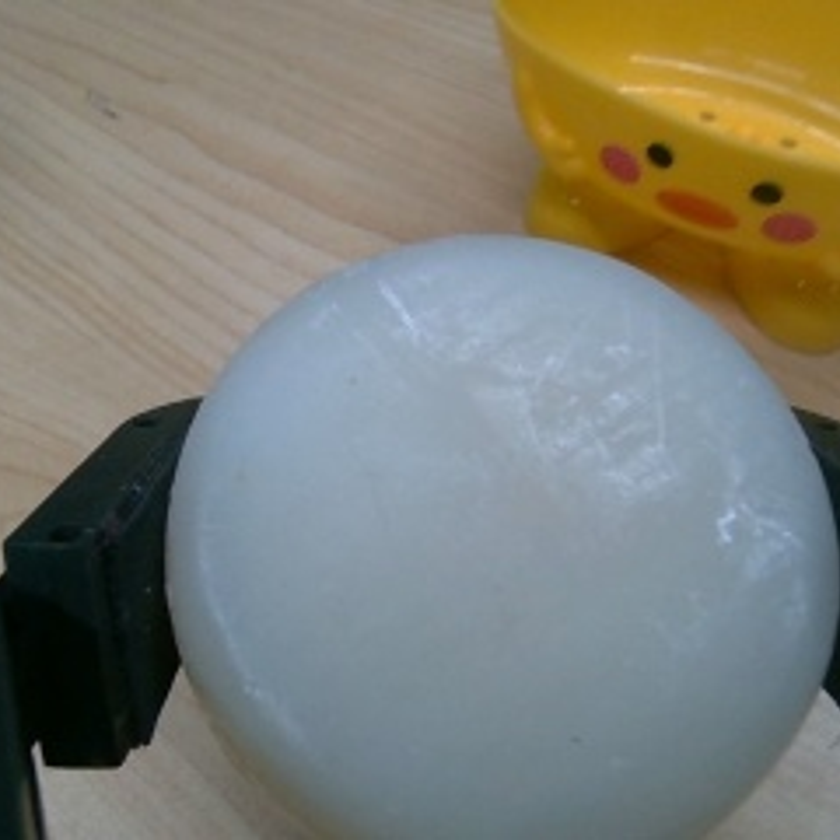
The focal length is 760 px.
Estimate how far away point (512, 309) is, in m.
0.075
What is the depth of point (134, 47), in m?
0.251
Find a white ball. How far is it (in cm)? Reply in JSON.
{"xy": [502, 582], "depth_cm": 6.5}
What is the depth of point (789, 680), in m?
0.067
